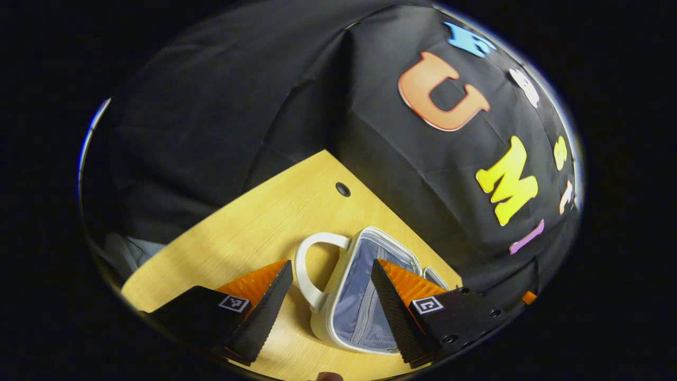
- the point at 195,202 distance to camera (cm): 49
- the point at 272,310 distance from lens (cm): 8
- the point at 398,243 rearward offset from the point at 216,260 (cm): 16
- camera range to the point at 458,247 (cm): 53
